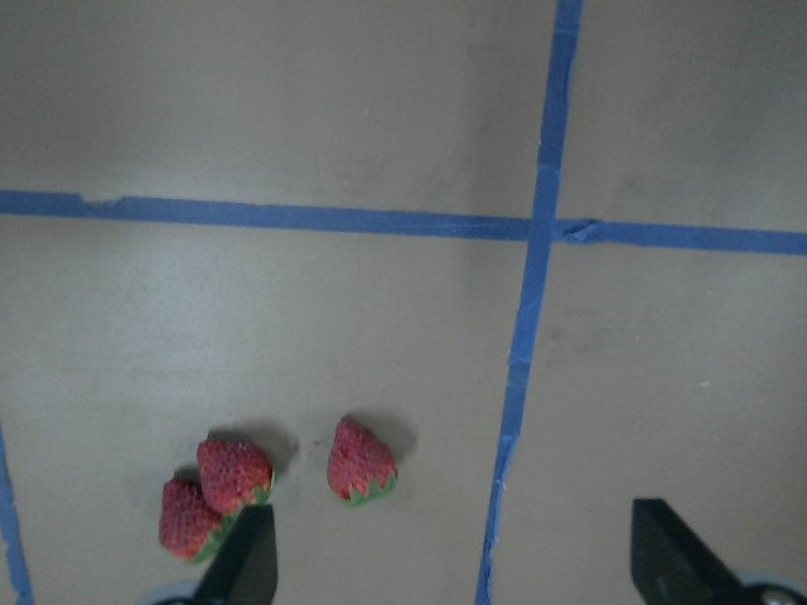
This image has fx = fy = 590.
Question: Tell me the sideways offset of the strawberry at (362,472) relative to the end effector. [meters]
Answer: left 0.032

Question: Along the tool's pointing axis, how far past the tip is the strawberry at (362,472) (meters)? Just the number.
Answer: 0.094

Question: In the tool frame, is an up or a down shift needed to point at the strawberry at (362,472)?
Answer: down

